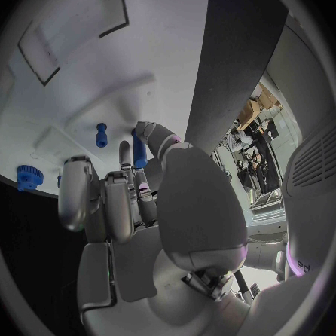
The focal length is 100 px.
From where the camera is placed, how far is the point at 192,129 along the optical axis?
0.199 meters

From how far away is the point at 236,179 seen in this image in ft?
7.964

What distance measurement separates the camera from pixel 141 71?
74 mm

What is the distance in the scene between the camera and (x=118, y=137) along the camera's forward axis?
4.93 inches

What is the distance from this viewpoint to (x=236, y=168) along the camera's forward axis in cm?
244.5

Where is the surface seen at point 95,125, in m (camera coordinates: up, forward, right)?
(0.039, 0.092, -0.082)

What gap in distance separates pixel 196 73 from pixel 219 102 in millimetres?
87

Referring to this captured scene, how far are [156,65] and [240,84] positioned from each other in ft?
0.498

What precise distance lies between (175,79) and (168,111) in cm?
3.9

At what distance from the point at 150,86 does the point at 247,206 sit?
131.66 inches

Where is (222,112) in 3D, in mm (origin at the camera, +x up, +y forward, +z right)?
(92, 182, 113)

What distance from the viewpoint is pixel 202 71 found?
9.6 cm

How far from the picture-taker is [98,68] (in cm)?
5.5

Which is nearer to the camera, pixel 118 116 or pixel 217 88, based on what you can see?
pixel 118 116

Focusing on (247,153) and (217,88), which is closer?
(217,88)

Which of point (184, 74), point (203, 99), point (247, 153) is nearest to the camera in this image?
point (184, 74)

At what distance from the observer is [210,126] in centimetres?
21.3
